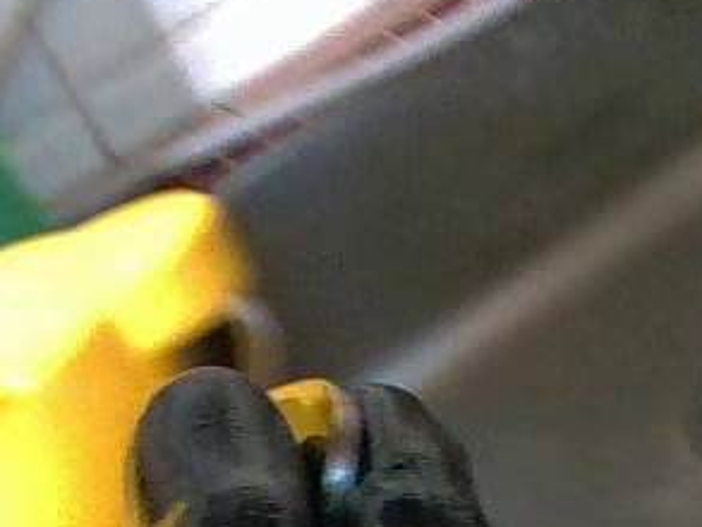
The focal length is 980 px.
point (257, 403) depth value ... 9.3 centimetres.
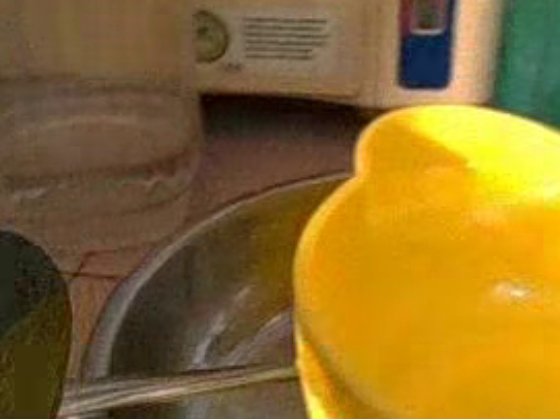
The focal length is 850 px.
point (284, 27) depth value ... 29.2 centimetres.
